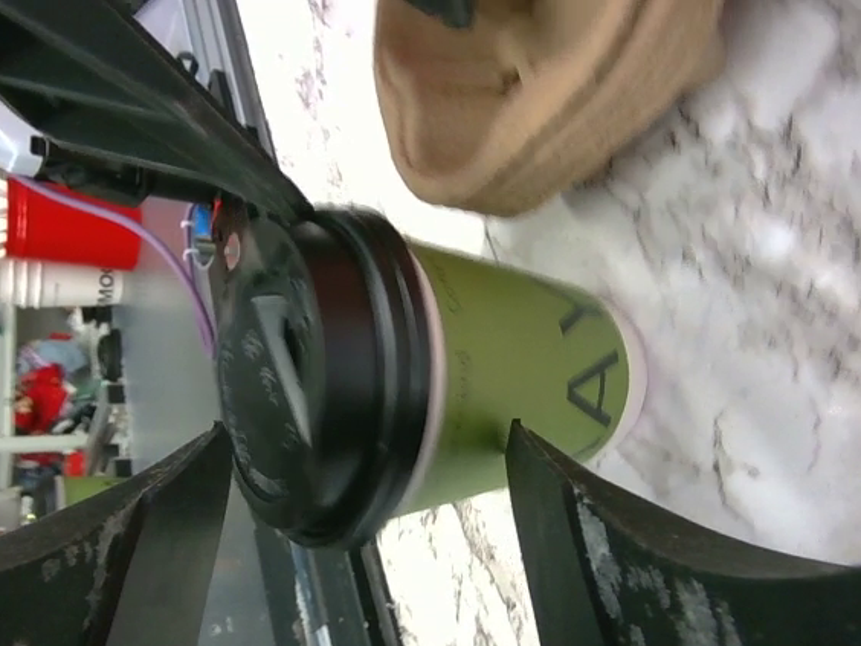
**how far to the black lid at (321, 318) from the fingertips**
The fingertips are 41mm from the black lid at (321, 318).

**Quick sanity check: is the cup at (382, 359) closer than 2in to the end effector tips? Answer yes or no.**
yes

